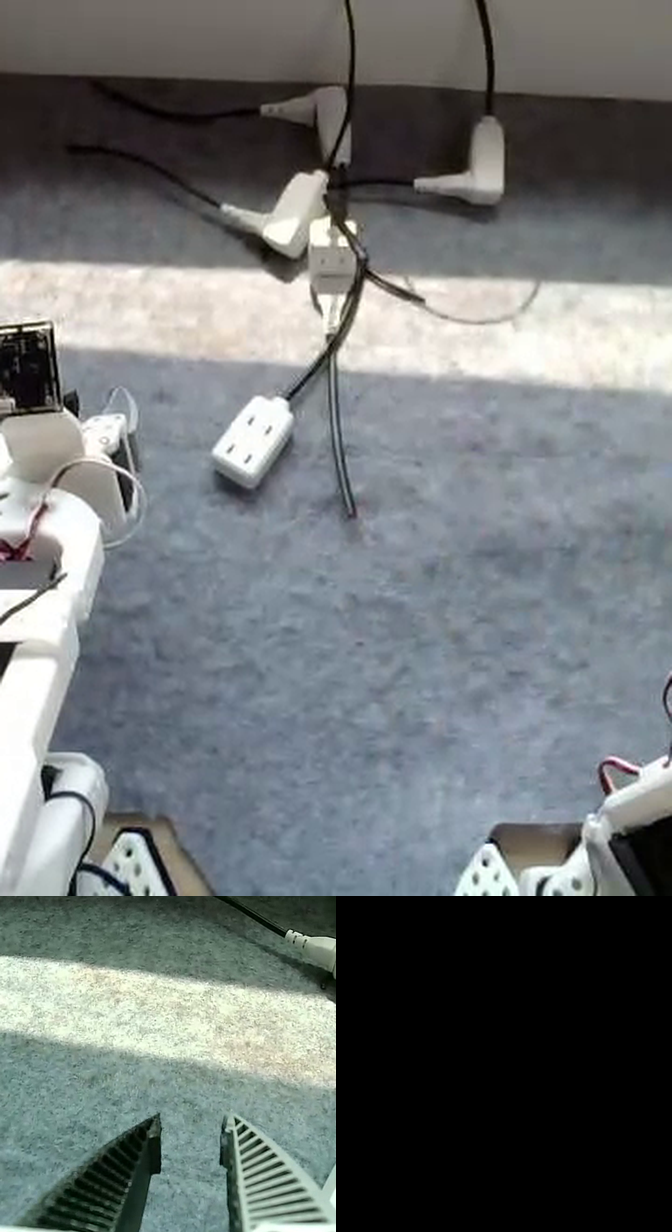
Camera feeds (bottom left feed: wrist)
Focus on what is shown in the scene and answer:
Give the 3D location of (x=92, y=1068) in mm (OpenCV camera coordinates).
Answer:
(-41, 3, 203)

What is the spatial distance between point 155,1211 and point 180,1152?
3.0 centimetres

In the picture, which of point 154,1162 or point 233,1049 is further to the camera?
point 233,1049

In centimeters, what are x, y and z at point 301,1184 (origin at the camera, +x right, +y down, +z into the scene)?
(3.3, 2.9, 8.9)

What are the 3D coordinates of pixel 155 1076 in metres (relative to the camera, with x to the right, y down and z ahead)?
(-0.007, 0.007, 0.202)

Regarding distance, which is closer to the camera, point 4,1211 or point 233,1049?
point 4,1211

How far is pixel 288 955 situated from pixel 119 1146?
0.677 ft

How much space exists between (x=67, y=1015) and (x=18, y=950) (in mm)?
67

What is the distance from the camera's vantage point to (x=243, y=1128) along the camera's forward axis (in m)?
0.118

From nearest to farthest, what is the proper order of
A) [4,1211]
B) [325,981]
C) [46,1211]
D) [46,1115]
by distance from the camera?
[46,1211] → [4,1211] → [46,1115] → [325,981]

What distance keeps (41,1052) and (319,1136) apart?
0.510 feet

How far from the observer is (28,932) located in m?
0.260

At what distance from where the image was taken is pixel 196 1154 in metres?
0.178

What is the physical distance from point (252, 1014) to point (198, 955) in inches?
2.38

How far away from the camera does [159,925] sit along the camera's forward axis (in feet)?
0.890

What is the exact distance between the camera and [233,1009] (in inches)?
9.08

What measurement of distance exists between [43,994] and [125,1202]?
17.1 centimetres

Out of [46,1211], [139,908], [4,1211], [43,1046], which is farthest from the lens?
[139,908]

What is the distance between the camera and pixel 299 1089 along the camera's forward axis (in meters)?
0.201

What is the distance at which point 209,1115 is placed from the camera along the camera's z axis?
19.0 cm

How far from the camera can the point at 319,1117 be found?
19.2 cm

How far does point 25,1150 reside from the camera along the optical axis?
0.177 meters

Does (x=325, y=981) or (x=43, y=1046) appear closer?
(x=43, y=1046)
